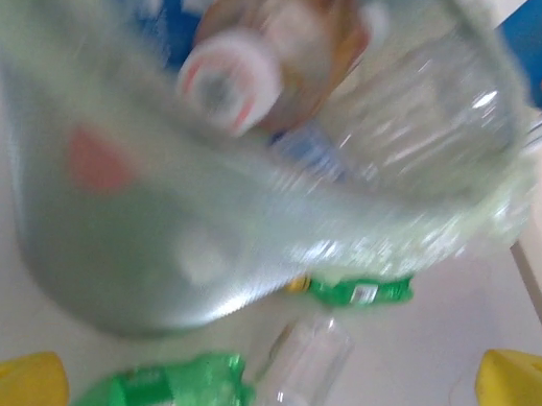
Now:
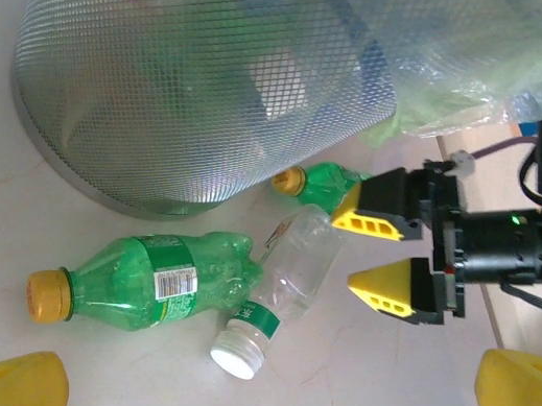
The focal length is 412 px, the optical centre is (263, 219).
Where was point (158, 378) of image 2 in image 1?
out of view
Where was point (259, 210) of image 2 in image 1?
[268, 309]
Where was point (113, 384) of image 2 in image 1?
out of view
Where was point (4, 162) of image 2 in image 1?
[9, 309]
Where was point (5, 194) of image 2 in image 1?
[8, 340]
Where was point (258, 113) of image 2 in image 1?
[186, 281]
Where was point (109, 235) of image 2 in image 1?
[106, 364]
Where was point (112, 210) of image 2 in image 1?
[110, 338]
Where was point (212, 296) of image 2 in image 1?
out of view
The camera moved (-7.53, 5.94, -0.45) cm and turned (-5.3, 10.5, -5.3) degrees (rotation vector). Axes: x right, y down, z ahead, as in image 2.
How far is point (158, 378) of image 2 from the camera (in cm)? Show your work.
In image 1: out of view, so can't triangulate
Depth ~ 29.5 cm
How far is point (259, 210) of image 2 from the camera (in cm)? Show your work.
In image 1: (268, 309)
Lens distortion: small
Without the rotation = (268, 309) rotated by (5.3, -10.5, 5.3) degrees = (186, 267)
Disparity in x = 186 - 259 = -73 px
Pixels from centre = 186 - 263 = -77 px
Depth = (focal length * move right - pixels from centre * move ahead) / disparity = (412 * (-7.53) - (-77) * (-0.45)) / (-73) = (-3102.36 - 34.65) / (-73) = -3137.01 / (-73) = 43.0 cm
